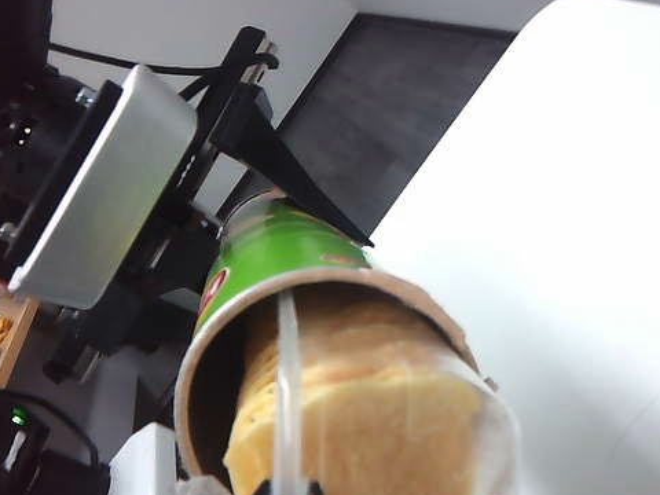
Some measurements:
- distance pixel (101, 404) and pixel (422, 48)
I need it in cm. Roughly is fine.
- 188 centimetres or so.
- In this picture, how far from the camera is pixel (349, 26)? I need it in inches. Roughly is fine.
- It's roughly 130 inches from the lens.
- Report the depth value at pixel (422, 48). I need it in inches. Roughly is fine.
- 102 inches or so.
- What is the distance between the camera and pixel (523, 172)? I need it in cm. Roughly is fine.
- 46 centimetres, roughly.
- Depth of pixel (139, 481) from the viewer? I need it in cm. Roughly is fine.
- The depth is 53 centimetres.
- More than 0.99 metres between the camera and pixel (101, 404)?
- yes
